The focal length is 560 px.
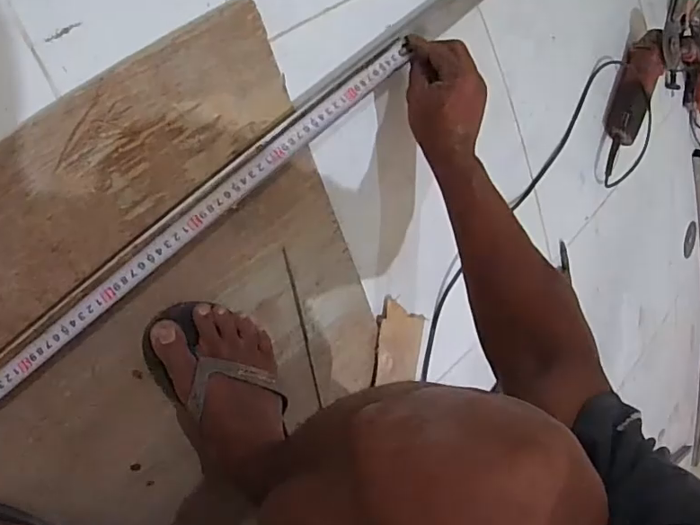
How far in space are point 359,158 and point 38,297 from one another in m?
0.354

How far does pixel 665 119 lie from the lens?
1039 mm

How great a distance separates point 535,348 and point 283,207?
0.909 ft

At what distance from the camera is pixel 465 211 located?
1.674 ft

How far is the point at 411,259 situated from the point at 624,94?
552 mm

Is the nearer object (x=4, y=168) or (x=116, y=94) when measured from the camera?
(x=4, y=168)

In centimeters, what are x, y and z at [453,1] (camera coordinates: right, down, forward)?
(13.7, -30.9, 61.2)

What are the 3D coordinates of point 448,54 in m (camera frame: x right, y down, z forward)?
(0.105, -0.204, 0.524)

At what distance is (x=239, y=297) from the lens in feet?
1.774

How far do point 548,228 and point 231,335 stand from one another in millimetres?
546

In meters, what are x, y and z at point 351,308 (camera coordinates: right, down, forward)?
(0.002, 0.051, 0.628)

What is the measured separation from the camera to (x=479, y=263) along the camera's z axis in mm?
489

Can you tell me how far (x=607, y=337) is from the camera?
1.088 meters

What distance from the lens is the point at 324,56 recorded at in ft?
1.774

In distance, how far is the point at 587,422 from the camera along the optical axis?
0.297m

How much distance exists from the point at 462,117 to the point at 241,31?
22.6cm

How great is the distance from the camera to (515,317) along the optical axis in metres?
0.439

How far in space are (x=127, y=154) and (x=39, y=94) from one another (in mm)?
95

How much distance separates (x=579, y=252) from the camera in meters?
0.904
